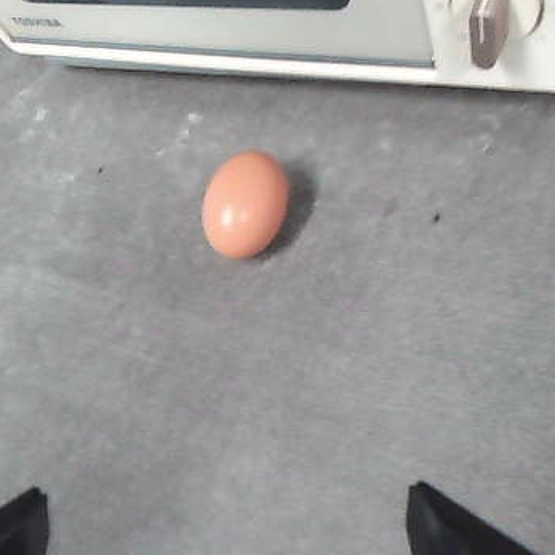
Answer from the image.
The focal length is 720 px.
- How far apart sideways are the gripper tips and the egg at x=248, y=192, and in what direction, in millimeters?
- right by 11 mm
